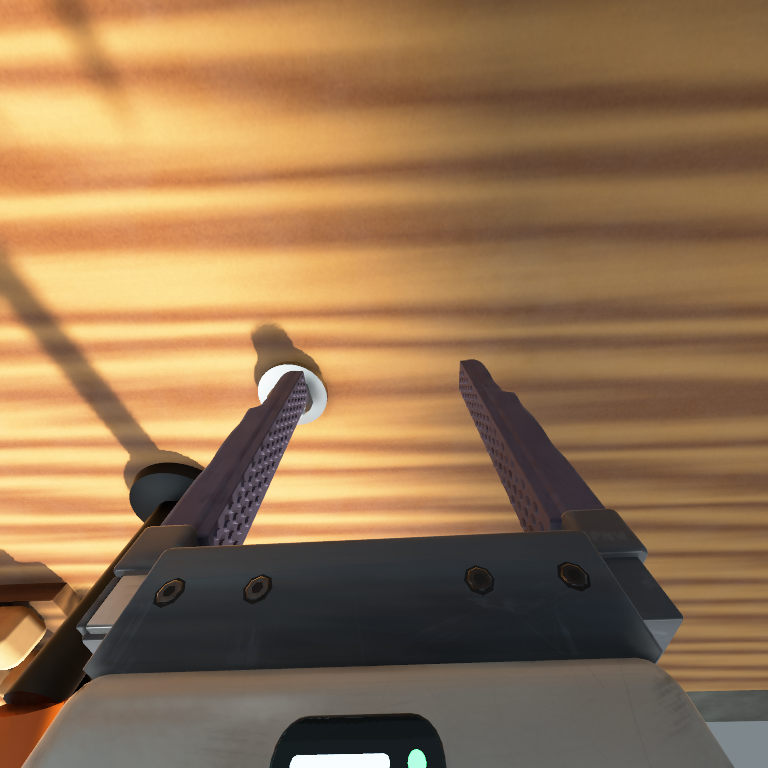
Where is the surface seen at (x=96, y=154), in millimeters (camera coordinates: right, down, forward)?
(-212, -169, 233)

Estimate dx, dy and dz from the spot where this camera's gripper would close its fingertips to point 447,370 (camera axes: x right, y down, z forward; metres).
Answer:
(0.063, -0.011, 0.141)

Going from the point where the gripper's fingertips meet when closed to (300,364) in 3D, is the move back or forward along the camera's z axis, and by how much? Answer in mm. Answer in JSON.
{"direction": "forward", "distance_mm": 135}

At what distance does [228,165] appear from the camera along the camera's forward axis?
236 millimetres

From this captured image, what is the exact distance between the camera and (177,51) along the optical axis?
0.208 m

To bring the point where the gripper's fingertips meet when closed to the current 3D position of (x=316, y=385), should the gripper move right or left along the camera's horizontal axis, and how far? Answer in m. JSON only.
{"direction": "left", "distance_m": 0.065}

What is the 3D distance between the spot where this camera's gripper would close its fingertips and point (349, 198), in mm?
163

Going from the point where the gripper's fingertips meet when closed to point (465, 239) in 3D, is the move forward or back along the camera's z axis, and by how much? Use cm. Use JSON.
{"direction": "forward", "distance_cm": 8.9}

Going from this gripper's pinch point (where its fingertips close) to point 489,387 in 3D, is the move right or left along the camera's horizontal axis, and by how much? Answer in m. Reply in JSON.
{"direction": "right", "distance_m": 0.045}

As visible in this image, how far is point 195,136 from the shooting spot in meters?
0.228

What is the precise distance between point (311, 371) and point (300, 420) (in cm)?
5.8

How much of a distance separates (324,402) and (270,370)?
0.196ft

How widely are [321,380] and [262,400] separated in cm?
6.4

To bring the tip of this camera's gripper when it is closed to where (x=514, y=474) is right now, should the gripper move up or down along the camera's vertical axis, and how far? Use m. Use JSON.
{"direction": "down", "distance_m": 0.029}

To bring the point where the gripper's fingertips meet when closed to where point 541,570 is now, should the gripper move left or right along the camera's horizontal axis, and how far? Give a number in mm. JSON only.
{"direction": "right", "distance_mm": 27}

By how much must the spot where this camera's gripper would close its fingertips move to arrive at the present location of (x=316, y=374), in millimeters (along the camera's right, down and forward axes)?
(-64, -7, 137)

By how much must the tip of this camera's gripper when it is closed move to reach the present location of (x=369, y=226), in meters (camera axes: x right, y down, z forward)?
(-0.011, -0.124, 0.085)

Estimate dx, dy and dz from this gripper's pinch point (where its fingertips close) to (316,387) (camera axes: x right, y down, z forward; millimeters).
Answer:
(-65, 6, 141)

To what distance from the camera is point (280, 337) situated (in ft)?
0.968

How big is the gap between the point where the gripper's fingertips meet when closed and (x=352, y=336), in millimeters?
136
